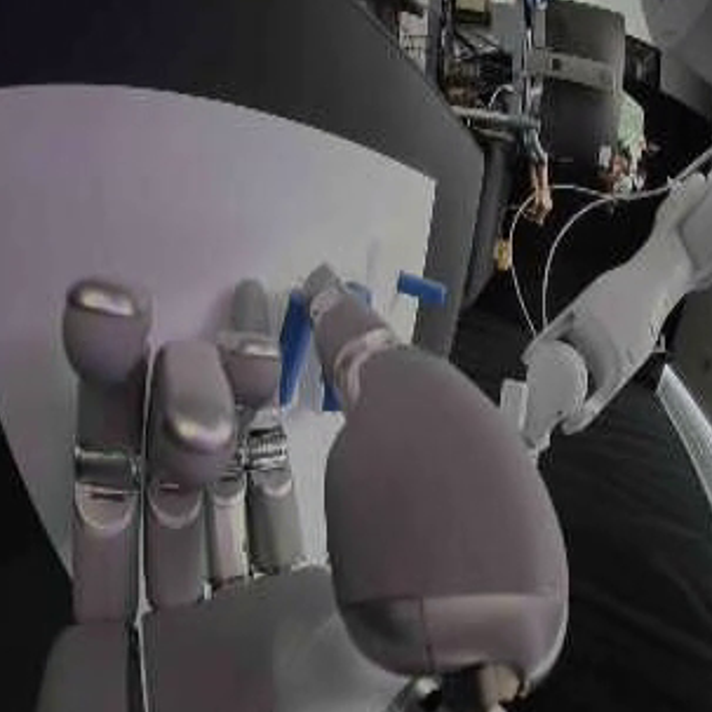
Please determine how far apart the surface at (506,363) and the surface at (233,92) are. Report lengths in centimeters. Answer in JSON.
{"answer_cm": 240.9}
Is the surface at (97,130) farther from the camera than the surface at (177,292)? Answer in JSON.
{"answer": false}
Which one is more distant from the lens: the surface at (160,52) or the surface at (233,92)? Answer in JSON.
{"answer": "surface at (233,92)"}
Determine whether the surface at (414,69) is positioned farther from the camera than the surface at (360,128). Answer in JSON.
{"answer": true}
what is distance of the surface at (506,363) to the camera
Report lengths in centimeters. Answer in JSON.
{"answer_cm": 221.4}
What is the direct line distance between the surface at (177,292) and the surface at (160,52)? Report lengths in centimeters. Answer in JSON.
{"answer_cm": 7.0}
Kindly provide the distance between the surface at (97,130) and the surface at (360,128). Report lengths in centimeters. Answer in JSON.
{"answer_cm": 16.0}
